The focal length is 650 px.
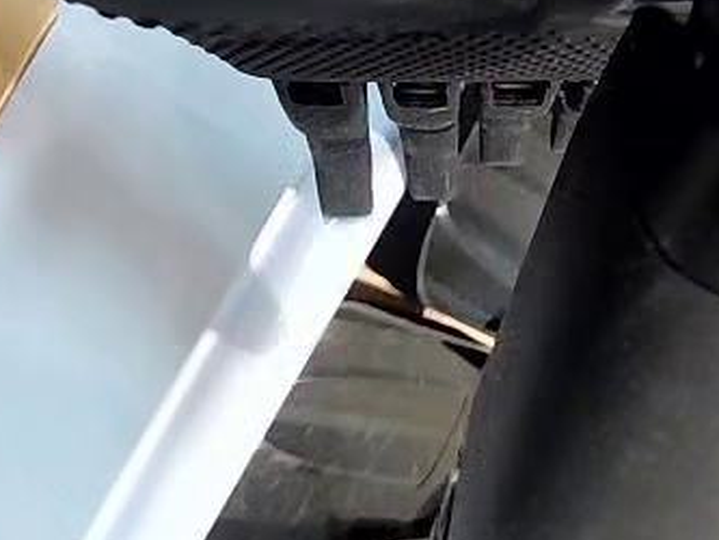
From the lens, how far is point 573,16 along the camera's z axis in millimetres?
59

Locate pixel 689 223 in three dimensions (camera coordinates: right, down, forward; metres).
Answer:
(0.030, -0.004, 0.056)

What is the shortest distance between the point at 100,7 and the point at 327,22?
0.071ft

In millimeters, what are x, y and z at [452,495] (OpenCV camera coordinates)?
(15, 35, 106)

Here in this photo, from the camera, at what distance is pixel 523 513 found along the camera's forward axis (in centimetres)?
8.5

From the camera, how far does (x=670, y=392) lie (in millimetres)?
66

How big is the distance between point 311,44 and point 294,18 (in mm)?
19

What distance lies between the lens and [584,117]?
0.067 meters

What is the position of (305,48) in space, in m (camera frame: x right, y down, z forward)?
(-0.007, -0.029, 0.085)

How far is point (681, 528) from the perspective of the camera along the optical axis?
0.246 ft

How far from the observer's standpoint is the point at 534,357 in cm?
7.7

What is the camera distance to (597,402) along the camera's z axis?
0.071m

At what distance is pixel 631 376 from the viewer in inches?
2.63

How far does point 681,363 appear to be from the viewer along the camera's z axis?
0.207 ft
